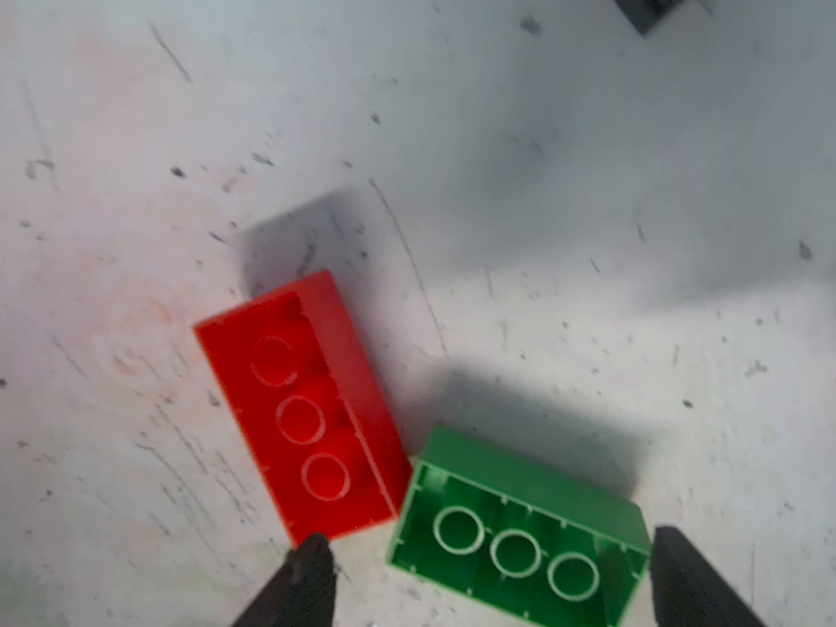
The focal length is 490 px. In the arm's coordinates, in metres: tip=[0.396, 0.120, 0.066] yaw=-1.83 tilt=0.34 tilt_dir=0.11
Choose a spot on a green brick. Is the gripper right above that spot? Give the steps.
Green brick: pixel (539, 544)
Going straight down, the gripper lands at: (505, 422)
Error right in the image ≈ 0.010 m
Error up in the image ≈ -0.019 m
Image right, in the arm's axes = (cos(yaw), sin(yaw)) = (cos(-1.83), sin(-1.83)) = (-0.256, -0.967)
Image up, in the arm's axes = (-sin(yaw), cos(yaw)) = (0.967, -0.256)
Move = error right * image right + error up * image up = 0.010 * (-0.256, -0.967) + (-0.019) * (0.967, -0.256) = (-0.021, -0.005) m
Target = tip + move = (0.396, 0.120) + (-0.021, -0.005) = (0.375, 0.115) m
Distance to move = sqrt((-0.021)^2 + (-0.005)^2) = 0.022 m
Lined up (within 0.02 m)? 0.022 >= 0.02, so no
